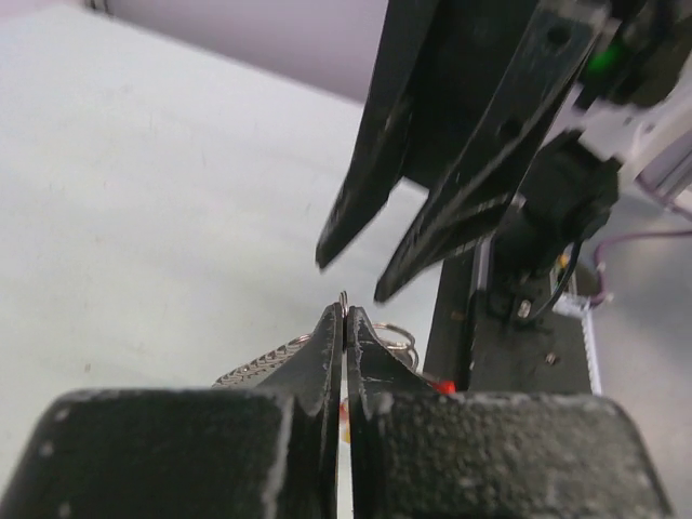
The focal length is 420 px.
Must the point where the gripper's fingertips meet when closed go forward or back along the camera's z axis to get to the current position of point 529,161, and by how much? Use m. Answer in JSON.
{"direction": "forward", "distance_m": 0.026}

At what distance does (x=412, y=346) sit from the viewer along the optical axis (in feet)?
1.246

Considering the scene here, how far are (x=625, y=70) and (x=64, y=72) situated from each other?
652 millimetres

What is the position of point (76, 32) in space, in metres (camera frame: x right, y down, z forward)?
(-0.420, -0.353, 0.643)

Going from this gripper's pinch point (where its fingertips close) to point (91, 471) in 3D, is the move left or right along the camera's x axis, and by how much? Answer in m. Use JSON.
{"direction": "left", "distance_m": 0.017}

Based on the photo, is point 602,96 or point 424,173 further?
point 602,96

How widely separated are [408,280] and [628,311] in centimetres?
42.8

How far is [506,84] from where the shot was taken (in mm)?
152

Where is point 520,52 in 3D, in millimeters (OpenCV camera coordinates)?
(60, -74, 148)

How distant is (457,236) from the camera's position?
0.192 m

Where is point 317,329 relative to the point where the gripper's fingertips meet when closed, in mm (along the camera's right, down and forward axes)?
(-7, 1, -30)

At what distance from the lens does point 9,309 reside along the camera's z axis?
1.090 feet

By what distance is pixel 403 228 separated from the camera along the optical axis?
49.9 centimetres

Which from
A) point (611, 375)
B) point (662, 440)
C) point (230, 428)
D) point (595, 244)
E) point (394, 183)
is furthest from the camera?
point (595, 244)

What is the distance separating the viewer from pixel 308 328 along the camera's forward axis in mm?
381

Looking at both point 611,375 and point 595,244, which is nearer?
point 611,375

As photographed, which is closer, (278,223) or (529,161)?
(529,161)

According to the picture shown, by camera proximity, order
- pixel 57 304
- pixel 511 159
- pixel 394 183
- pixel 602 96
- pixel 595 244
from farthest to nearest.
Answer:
pixel 595 244, pixel 57 304, pixel 602 96, pixel 394 183, pixel 511 159

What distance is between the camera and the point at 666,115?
0.352 meters

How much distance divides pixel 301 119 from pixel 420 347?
38.6cm

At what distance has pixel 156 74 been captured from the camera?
61.5 cm

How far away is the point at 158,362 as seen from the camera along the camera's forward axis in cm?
33.0

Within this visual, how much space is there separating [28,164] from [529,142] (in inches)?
19.54

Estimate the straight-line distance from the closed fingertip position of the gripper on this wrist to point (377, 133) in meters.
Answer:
0.078

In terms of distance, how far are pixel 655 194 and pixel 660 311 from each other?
290 mm

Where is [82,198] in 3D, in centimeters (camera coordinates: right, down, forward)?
(-27.2, -6.6, 42.6)
